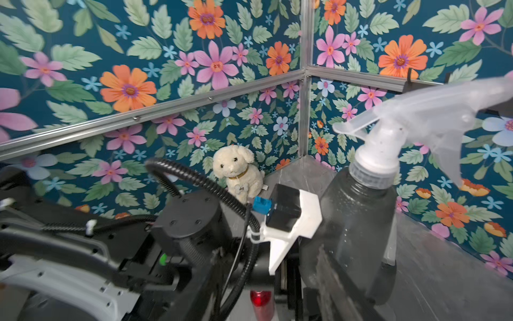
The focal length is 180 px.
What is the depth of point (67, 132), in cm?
42.5
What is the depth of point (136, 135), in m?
0.525
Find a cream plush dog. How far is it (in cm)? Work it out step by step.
Location: (234, 158)
Edges: (221, 148), (258, 193)
Apparent size = sqrt((258 - 221)**2 + (193 - 148)**2) = 58 px
Real size ~ 22.6 cm
Depth = focal length * real size / apparent size = 180 * 22.6 / 58 = 70.1 cm
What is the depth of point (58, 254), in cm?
21.1
